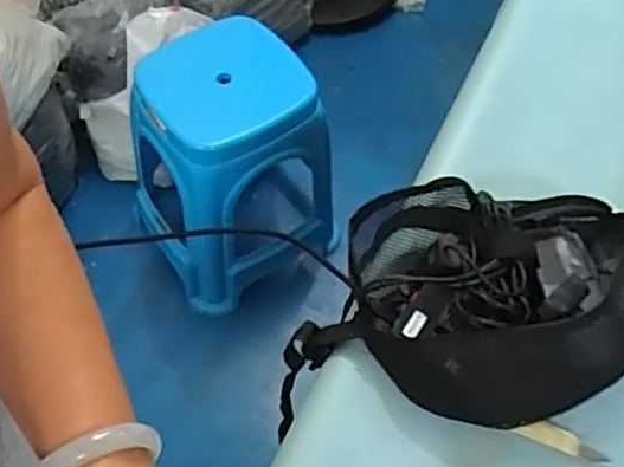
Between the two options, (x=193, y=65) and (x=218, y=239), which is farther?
(x=218, y=239)

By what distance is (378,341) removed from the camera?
58.9 centimetres

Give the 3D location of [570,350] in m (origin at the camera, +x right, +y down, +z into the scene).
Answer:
(0.192, 0.088, 0.550)

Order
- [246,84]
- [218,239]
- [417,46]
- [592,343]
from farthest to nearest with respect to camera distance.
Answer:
1. [417,46]
2. [218,239]
3. [246,84]
4. [592,343]

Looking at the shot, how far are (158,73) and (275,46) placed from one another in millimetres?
207

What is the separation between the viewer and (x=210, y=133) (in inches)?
43.74

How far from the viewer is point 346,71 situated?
1.87 meters

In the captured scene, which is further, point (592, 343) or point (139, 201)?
point (139, 201)

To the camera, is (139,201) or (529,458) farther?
(139,201)

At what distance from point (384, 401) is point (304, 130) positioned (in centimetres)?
68.3

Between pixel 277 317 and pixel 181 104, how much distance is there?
50.8 cm

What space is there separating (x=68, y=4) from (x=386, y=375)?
1.17 meters

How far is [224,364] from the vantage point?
1424 millimetres

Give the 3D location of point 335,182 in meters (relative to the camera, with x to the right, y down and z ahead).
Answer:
(0.052, -0.124, 1.686)

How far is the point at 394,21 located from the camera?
1.91m

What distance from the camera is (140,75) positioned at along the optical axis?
114.4cm

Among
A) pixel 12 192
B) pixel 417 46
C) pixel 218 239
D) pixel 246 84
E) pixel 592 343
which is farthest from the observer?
pixel 417 46

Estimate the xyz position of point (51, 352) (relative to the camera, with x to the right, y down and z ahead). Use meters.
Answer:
(-0.126, 0.058, 0.322)

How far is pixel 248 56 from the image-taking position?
116.8cm

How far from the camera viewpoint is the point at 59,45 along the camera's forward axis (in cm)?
131.8

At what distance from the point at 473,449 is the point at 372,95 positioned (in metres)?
1.30

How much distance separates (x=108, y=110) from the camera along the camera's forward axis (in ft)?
4.69

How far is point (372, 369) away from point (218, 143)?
1.963ft
